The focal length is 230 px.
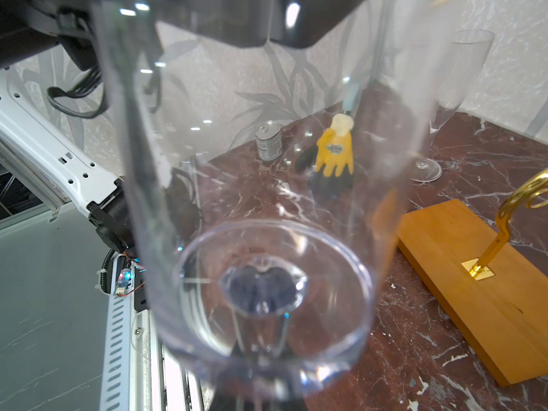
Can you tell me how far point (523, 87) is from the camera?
1.708 ft

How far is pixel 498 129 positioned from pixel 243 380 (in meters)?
0.693

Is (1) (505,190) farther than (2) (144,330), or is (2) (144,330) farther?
(1) (505,190)

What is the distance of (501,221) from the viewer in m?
0.255

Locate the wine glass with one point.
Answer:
(261, 283)

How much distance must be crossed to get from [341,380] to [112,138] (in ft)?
2.244

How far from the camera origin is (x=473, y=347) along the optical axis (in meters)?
0.285

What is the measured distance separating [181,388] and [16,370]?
0.279 metres

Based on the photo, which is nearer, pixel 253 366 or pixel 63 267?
pixel 253 366

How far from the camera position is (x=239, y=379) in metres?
0.069

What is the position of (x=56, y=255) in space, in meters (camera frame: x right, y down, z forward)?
(-0.473, 0.101, 0.468)

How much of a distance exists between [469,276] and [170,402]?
41.2cm

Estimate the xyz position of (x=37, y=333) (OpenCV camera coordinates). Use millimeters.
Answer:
(-399, 203, 360)

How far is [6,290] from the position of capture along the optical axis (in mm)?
427

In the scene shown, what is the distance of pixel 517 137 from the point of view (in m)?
0.509

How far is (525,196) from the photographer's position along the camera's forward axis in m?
0.228

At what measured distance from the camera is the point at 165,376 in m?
0.304

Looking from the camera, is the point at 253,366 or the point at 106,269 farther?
the point at 106,269
